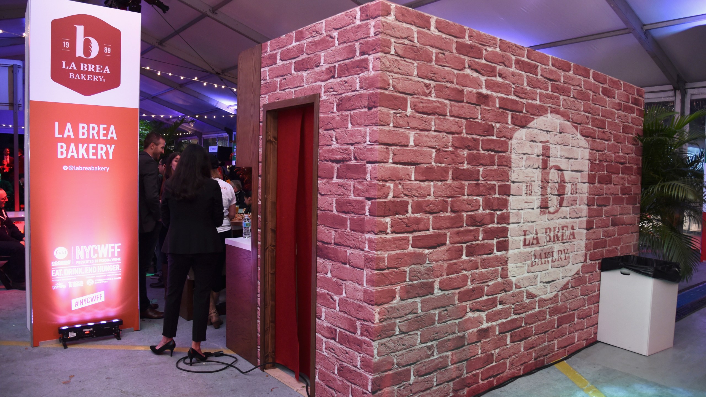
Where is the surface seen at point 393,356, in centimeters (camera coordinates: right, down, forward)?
(22, 86, 246)

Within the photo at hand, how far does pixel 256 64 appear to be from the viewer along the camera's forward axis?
10.5 feet

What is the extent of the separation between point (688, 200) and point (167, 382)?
4803 mm

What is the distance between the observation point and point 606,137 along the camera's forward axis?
3828 mm

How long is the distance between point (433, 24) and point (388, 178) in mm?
918

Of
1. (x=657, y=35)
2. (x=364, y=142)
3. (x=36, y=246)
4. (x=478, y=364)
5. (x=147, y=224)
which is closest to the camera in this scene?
(x=364, y=142)

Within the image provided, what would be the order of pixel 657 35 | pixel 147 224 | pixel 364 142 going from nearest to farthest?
pixel 364 142 < pixel 147 224 < pixel 657 35

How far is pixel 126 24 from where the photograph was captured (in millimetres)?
3928

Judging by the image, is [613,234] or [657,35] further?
[657,35]

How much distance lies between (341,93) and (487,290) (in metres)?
1.56

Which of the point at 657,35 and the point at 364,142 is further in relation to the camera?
the point at 657,35

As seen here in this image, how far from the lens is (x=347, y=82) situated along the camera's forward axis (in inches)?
97.4

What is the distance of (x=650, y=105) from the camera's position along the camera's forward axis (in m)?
7.99

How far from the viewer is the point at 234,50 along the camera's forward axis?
9.97 m

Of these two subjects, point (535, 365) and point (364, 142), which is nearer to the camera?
point (364, 142)

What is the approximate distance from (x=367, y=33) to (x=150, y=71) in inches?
496

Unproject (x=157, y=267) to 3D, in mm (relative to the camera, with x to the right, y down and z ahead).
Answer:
(-2705, 958, 6230)

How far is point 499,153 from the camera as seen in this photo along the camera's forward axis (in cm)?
295

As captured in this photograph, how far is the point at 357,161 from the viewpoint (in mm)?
2438

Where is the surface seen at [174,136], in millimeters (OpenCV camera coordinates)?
(-4326, -1511, 10914)

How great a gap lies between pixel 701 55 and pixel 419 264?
6.83 m

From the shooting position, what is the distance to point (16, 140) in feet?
29.9

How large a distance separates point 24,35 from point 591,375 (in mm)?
6644
